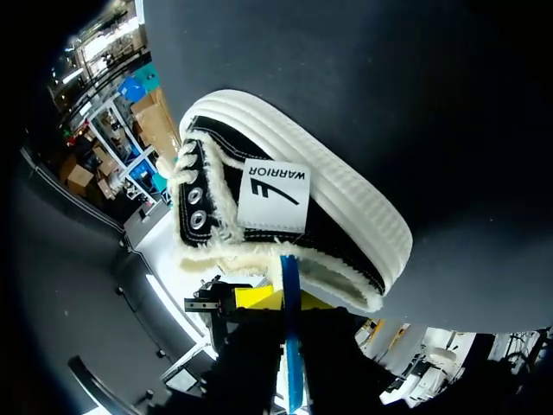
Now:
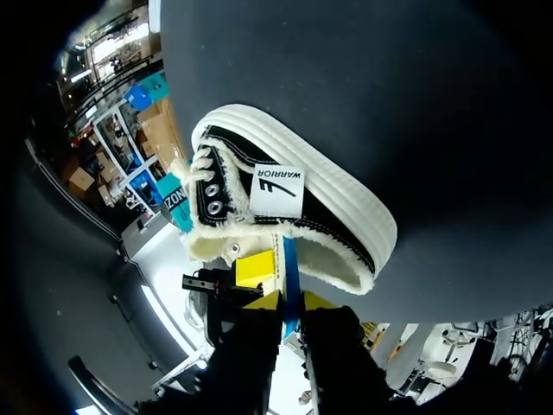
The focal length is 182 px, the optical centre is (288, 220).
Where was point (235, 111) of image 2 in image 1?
[224, 98]
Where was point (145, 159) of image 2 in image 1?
[143, 149]
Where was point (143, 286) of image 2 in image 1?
[147, 275]
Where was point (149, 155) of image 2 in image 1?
[146, 144]
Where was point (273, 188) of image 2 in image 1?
[269, 191]
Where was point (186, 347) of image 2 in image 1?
[193, 334]
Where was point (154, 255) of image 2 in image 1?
[157, 243]
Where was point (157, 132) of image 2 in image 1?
[152, 123]
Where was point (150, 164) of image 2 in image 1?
[149, 153]
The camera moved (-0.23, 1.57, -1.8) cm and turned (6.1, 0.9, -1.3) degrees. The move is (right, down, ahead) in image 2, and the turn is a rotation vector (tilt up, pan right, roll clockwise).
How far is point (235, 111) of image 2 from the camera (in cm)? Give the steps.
Same point in image 1: (224, 98)
Lens distortion: too large to triangulate
Depth ≈ 15.1 cm
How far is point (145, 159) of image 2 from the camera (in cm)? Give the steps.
Same point in image 1: (143, 149)
Lens distortion: too large to triangulate
Depth ≈ 178.6 cm
